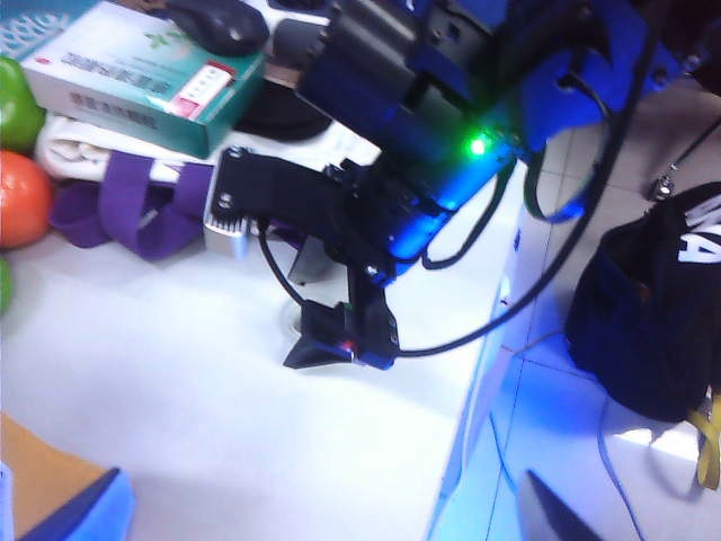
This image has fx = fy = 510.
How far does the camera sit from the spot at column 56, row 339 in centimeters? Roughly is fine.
39 cm.

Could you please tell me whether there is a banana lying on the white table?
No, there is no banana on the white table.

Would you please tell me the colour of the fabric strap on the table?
Dark purple

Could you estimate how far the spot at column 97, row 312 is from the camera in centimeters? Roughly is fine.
40 cm.

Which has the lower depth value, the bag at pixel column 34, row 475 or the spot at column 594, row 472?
The bag at pixel column 34, row 475.

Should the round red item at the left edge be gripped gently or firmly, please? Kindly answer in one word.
Gently

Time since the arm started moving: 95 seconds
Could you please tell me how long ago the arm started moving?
95 seconds ago

